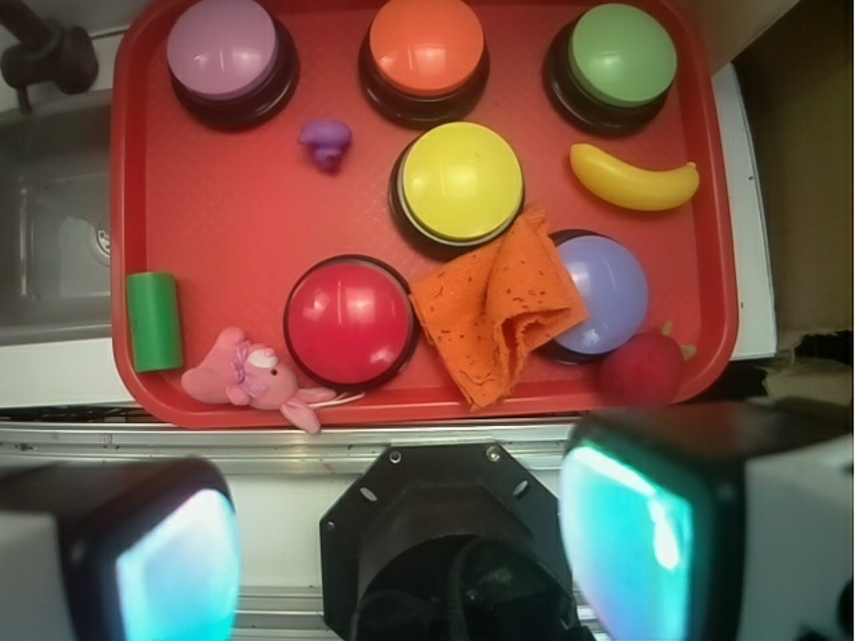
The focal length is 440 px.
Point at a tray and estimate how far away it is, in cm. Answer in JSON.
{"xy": [239, 227], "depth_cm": 29.3}
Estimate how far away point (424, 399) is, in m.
0.283
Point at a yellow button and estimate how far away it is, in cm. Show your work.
Location: (464, 182)
Endpoints: (392, 185), (524, 185)
Apparent size = 524 - 392 = 132 px
Real size ≈ 8.1 cm
Distance = focal length * real size / apparent size = 440 * 8.1 / 132 = 27.0 cm
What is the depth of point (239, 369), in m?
0.272
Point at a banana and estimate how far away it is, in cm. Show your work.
Location: (635, 180)
Endpoints: (572, 170), (695, 192)
Apparent size = sqrt((695 - 572)^2 + (192 - 170)^2) = 125 px
Real size ≈ 8.5 cm
Distance = focal length * real size / apparent size = 440 * 8.5 / 125 = 29.9 cm
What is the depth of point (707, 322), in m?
0.290
